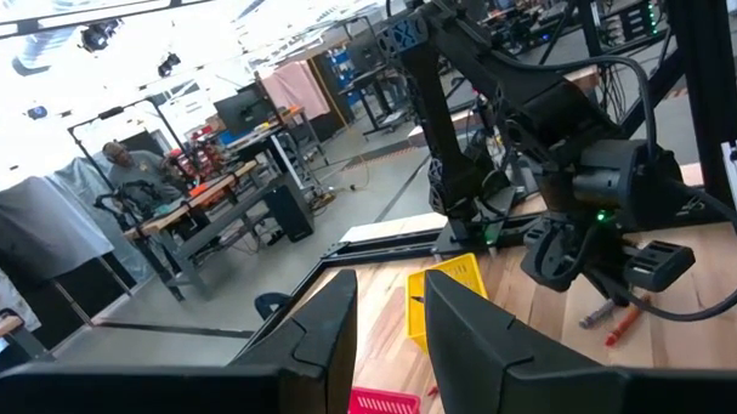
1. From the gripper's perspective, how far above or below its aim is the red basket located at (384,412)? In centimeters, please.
30.7 down
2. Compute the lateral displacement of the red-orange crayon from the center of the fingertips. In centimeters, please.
27.0 to the right
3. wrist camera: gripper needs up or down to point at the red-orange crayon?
down
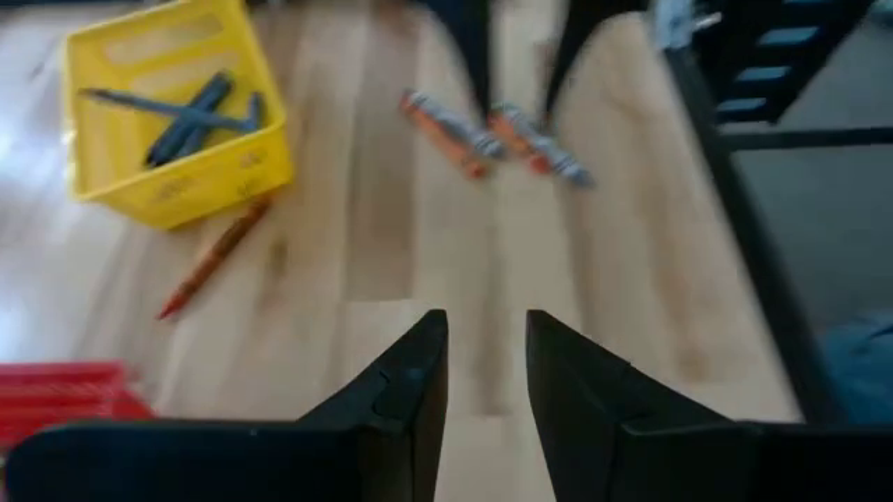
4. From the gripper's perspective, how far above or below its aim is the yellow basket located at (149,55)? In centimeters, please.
8.0 up
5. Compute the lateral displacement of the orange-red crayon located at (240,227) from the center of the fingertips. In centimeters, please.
13.8 to the left
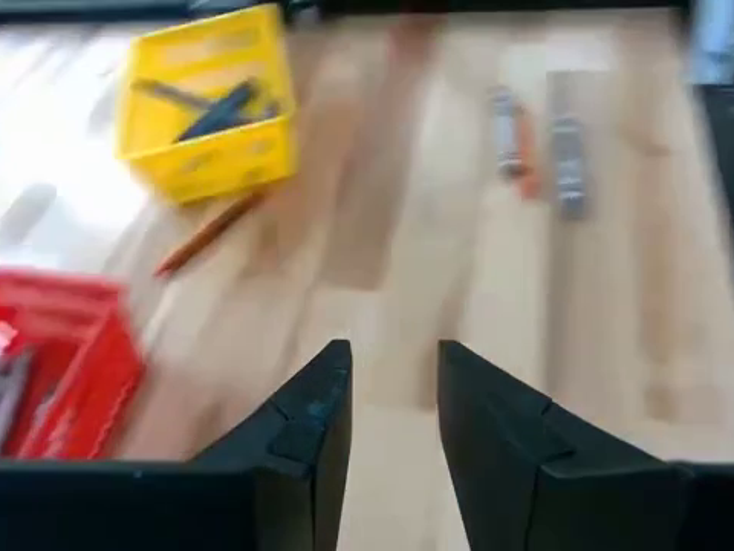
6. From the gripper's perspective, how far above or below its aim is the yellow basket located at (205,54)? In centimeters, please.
9.1 up
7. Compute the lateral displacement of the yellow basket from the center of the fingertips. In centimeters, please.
13.1 to the left
